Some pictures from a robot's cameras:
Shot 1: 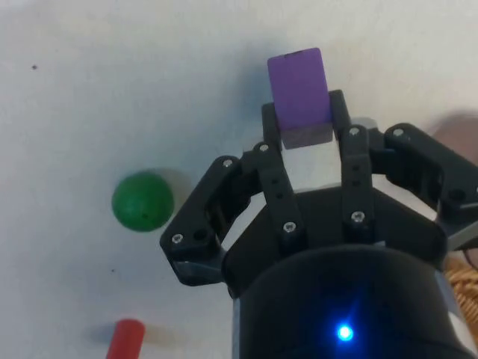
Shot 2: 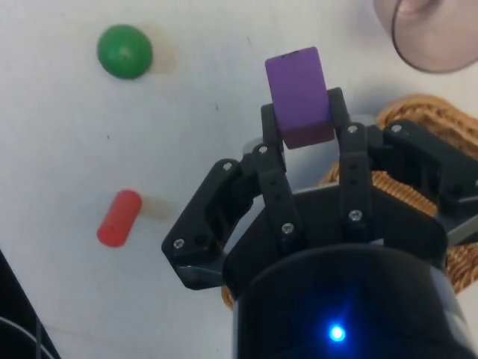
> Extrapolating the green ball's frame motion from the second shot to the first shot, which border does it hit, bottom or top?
bottom
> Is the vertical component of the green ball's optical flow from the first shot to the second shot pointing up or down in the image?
up
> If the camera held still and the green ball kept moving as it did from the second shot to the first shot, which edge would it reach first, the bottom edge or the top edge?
the bottom edge
